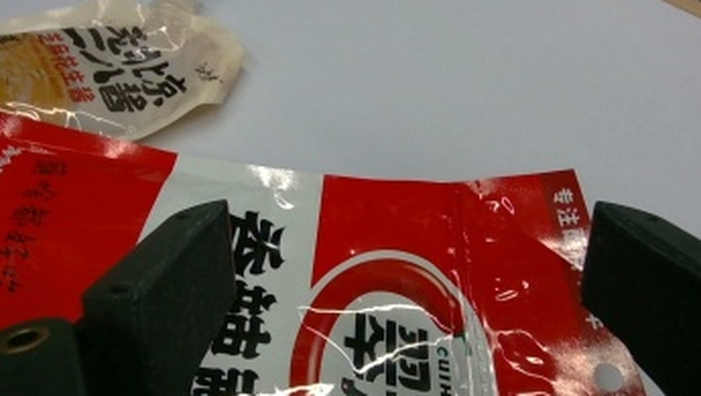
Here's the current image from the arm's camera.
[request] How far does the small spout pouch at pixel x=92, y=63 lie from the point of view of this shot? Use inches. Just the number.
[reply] 7.4
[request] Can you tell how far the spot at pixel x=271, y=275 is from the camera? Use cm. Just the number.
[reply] 15.3
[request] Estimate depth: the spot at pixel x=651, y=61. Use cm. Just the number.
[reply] 26.8
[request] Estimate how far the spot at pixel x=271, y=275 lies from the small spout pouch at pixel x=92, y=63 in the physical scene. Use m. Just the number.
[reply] 0.122
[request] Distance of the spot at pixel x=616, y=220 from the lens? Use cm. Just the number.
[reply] 8.6
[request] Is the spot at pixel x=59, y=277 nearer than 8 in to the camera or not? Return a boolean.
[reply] true
